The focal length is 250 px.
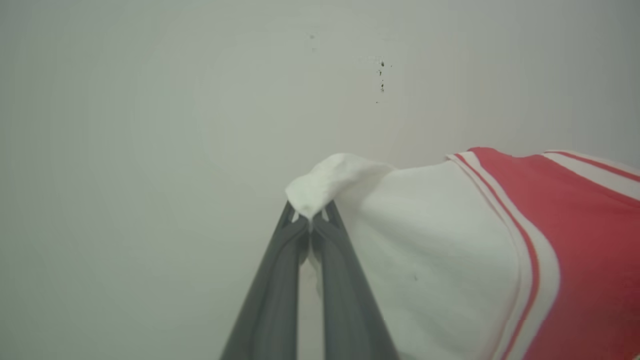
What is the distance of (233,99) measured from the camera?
1.314 ft

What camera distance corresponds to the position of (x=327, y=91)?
0.445m

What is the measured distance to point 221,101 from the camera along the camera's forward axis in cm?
39.5

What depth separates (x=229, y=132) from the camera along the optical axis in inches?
15.87

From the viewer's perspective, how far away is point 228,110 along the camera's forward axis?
1.311ft

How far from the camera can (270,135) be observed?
41.8 centimetres

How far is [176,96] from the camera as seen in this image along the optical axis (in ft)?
1.246

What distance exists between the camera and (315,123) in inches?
17.38
